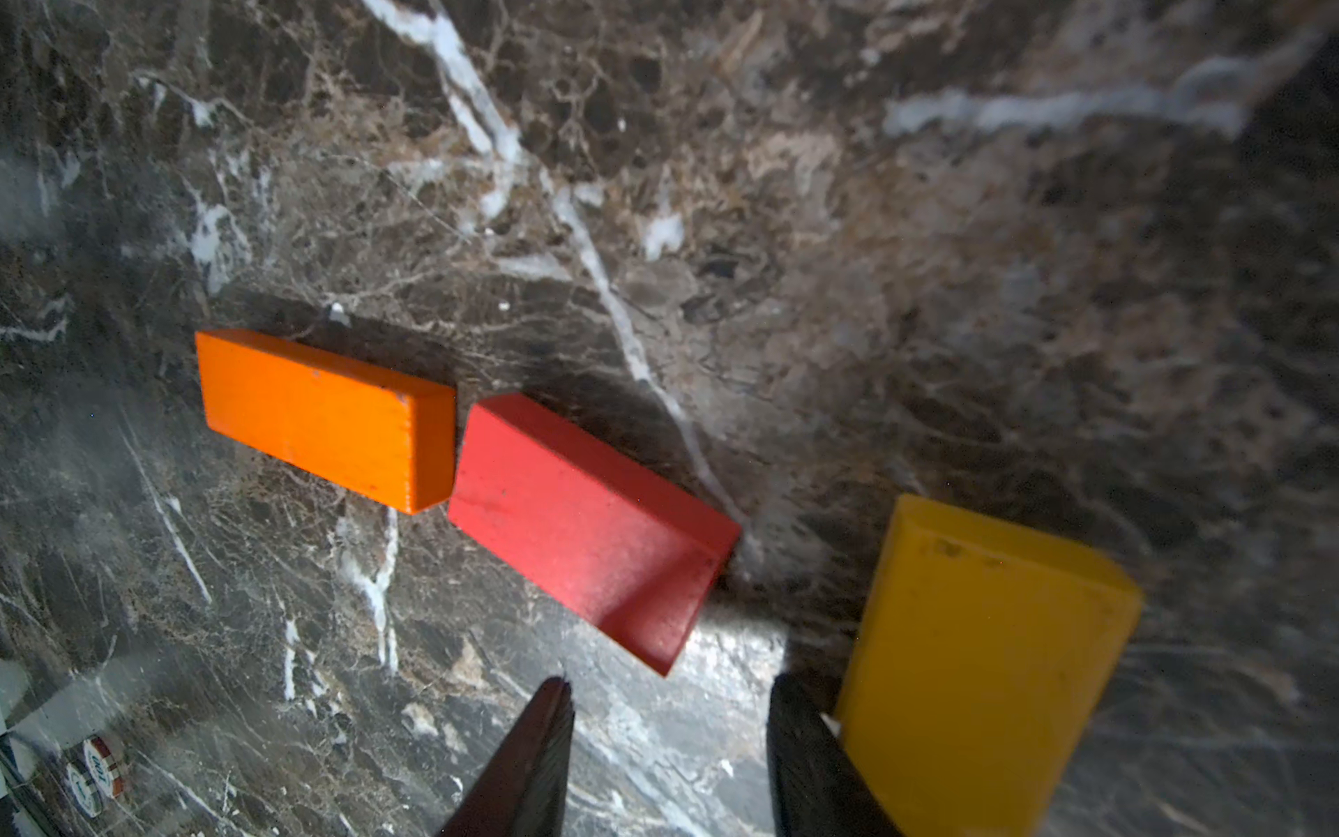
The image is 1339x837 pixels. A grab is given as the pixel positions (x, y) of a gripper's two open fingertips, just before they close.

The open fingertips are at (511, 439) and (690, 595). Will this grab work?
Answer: No

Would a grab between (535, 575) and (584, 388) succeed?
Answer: Yes

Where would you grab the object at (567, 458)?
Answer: [[588, 674], [737, 385]]

